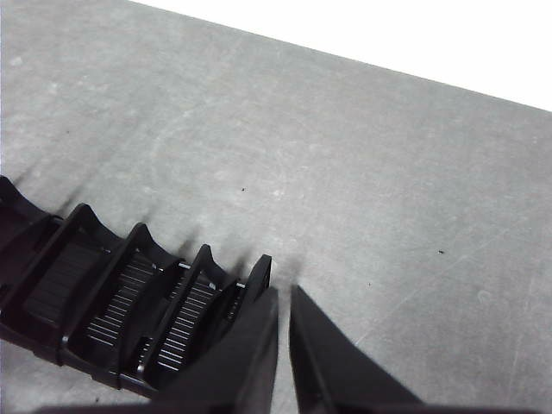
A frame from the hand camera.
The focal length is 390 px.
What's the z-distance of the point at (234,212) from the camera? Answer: 42.4 cm
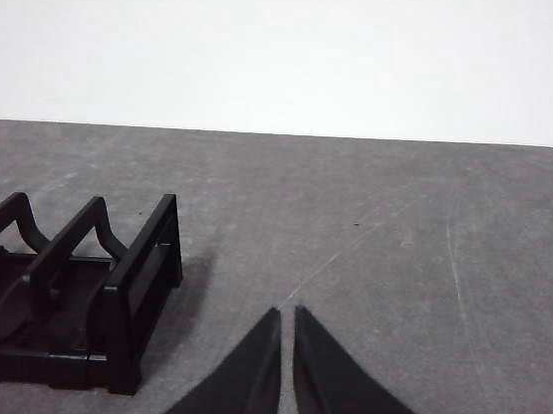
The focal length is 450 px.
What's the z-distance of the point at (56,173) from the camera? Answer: 55.9 cm
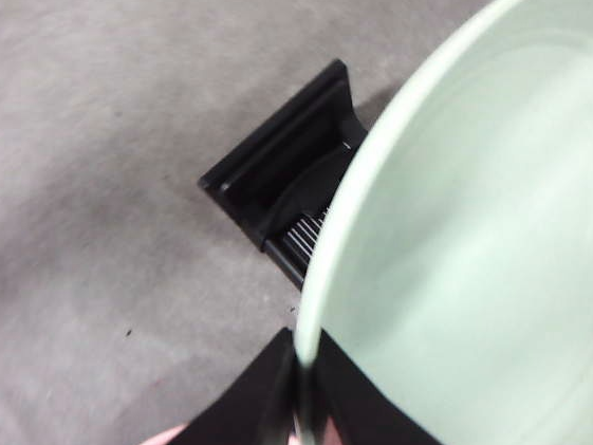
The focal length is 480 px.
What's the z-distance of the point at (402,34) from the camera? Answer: 37.8 cm
